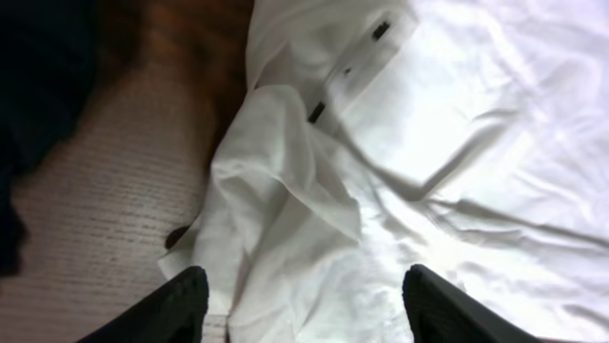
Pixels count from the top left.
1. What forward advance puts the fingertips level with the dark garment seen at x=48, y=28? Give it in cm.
2.1
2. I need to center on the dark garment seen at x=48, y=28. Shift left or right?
left
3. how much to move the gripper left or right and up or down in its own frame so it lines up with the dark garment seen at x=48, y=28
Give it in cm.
6.9 to the left / 7.1 up
